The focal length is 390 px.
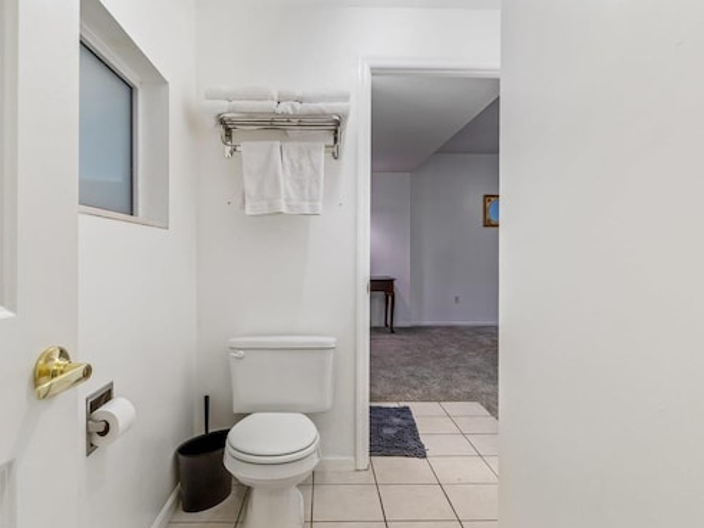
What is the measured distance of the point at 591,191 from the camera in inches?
28.6

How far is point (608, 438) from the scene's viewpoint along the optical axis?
68 cm

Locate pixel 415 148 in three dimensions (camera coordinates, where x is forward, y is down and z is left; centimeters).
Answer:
(464, -135, -72)

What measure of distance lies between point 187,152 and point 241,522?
5.40ft

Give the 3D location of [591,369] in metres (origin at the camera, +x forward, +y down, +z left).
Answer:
(0.72, 0.19, -0.42)

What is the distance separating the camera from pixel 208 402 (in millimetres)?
1914

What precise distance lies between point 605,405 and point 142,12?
5.79 ft

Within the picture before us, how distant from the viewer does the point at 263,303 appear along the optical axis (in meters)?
1.97

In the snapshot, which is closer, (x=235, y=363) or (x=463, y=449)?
(x=235, y=363)

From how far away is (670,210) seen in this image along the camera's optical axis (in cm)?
57

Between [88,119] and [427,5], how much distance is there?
1.67m

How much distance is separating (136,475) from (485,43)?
245 centimetres

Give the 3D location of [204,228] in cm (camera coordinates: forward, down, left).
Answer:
(194, -18, 76)

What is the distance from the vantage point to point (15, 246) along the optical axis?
0.46 metres

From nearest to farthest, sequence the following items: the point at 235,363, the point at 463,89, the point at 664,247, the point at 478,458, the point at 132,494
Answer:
the point at 664,247 → the point at 132,494 → the point at 235,363 → the point at 478,458 → the point at 463,89

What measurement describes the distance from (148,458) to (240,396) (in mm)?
489

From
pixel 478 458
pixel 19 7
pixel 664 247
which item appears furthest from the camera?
pixel 478 458

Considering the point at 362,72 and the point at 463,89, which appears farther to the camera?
the point at 463,89

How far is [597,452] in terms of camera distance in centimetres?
70

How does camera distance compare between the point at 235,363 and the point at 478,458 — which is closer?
the point at 235,363

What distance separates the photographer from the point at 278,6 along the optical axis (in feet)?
6.40

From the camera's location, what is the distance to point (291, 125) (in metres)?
1.84

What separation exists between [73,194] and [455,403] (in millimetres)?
2917
